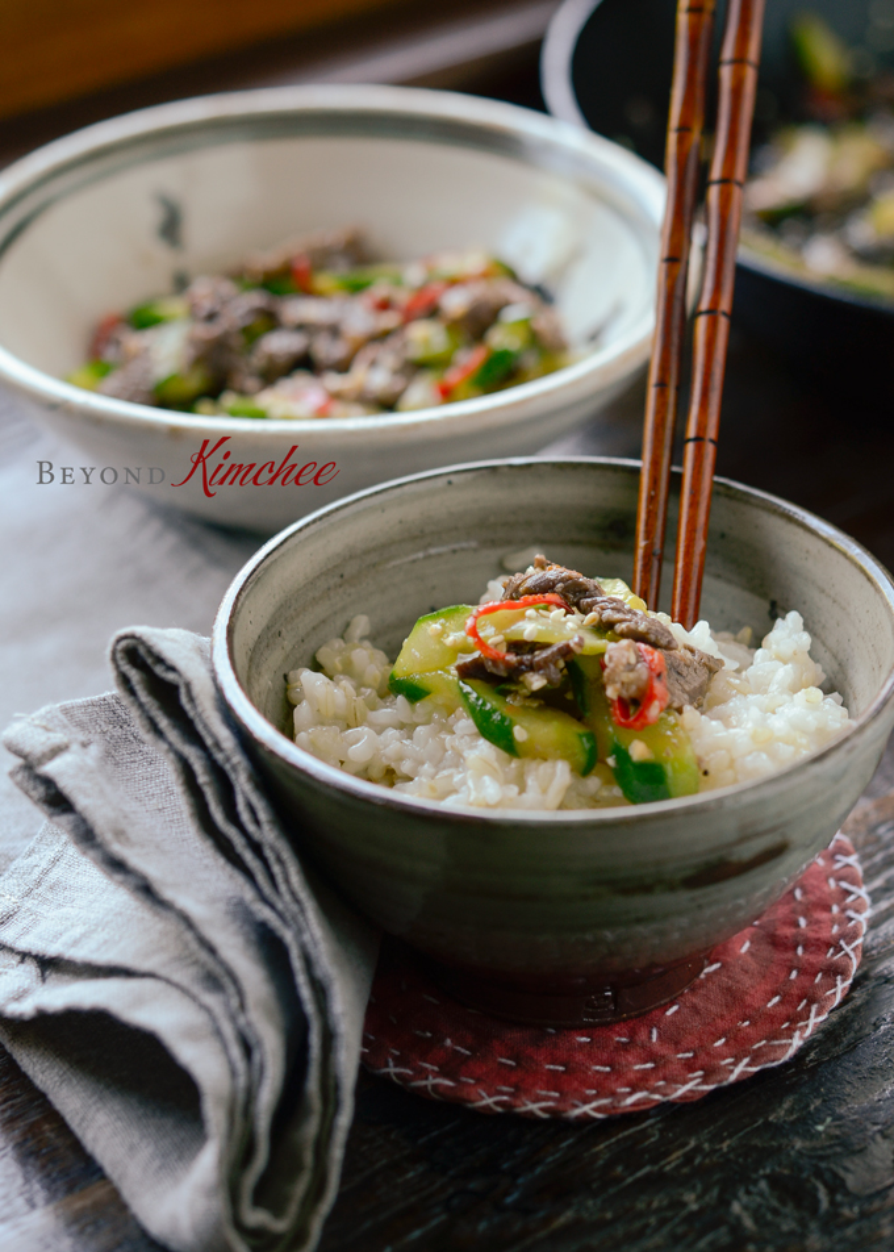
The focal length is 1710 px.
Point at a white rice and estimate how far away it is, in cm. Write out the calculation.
Location: (488, 777)
Edges: (295, 734), (847, 714)
Apparent size = √((847 − 295)² + (734 − 714)²) = 552 px
Real size ≈ 11.8 cm
Depth = focal length × real size ÷ apparent size = 1710 × 11.8 ÷ 552 = 36.6 cm
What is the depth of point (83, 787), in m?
0.36
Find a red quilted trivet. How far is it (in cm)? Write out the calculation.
Location: (651, 1044)
Edges: (367, 1068), (856, 962)
Apparent size = √((856 − 367)² + (1068 − 962)²) = 500 px
Real size ≈ 10.5 cm
Depth = focal length × real size ÷ apparent size = 1710 × 10.5 ÷ 500 = 35.9 cm
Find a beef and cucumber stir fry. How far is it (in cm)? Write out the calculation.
Location: (329, 336)
Edges: (69, 379), (558, 320)
Apparent size = √((558 − 69)² + (379 − 320)²) = 493 px
Real size ≈ 16.5 cm
Depth = focal length × real size ÷ apparent size = 1710 × 16.5 ÷ 493 = 57.2 cm
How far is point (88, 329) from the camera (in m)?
0.61
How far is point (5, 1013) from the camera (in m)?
0.36
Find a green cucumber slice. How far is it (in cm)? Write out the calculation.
Location: (651, 741)
Edges: (567, 664), (686, 794)
Apparent size = √((686 − 567)² + (794 − 664)²) = 176 px
Real size ≈ 3.5 cm
Depth = focal length × real size ÷ apparent size = 1710 × 3.5 ÷ 176 = 34.0 cm
